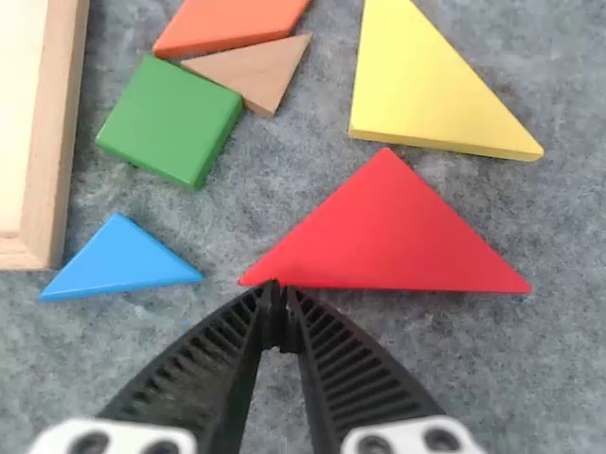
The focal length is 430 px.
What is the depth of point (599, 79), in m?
0.160
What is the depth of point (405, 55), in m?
0.155
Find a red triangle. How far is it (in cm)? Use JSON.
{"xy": [388, 232], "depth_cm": 13.7}
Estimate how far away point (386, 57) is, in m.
0.154
